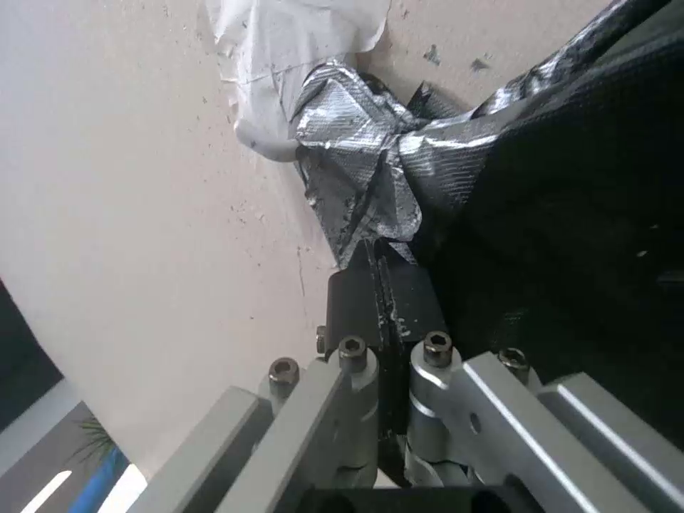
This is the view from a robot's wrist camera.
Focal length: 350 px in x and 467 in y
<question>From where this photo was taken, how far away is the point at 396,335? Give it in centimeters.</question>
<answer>10.7 centimeters</answer>
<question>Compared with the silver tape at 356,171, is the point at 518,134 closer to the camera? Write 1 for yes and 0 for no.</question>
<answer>1</answer>
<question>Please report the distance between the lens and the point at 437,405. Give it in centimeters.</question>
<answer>9.4 centimeters</answer>
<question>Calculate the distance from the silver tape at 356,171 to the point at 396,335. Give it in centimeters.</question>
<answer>4.6 centimeters</answer>
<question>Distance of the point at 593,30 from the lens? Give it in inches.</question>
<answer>3.7 inches</answer>
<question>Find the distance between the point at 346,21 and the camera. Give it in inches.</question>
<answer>5.1 inches</answer>
